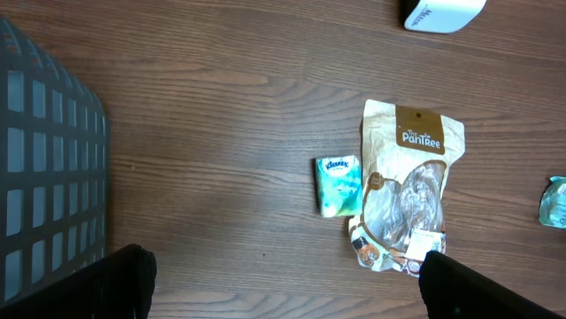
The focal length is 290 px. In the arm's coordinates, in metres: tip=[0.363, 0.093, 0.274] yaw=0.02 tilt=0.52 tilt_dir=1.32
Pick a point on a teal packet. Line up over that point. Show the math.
Teal packet: pixel (339, 169)
Going straight down, the gripper lands at: (250, 195)
Gap right in the picture ~ 0.109 m
Gap up in the picture ~ 0.035 m
Picture right, in the arm's axes = (cos(yaw), sin(yaw)) = (cos(0.02), sin(0.02)) = (1.000, 0.020)
Picture up, in the arm's axes = (-sin(yaw), cos(yaw)) = (-0.020, 1.000)
Move = gap right * picture right + gap up * picture up = 0.109 * (1.000, 0.020) + 0.035 * (-0.020, 1.000) = (0.108, 0.037) m
Target = tip + move = (0.363, 0.093) + (0.108, 0.037) = (0.471, 0.130) m
Length of the move = sqrt(0.108**2 + 0.037**2) = 0.114 m
Lined up to begin with (within 0.02 m)? 0.114 >= 0.02, so no
